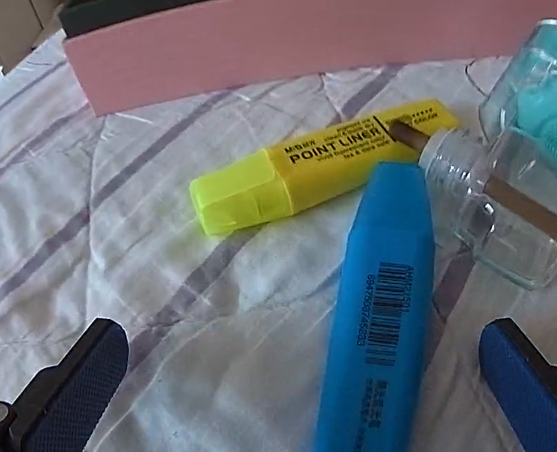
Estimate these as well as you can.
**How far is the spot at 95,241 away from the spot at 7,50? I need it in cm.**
102.8 cm

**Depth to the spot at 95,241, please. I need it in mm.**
146 mm

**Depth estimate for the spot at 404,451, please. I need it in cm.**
8.8 cm

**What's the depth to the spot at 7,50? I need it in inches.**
33.2 in

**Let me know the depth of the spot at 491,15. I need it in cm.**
16.8 cm

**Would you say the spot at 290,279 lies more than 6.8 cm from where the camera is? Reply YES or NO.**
YES

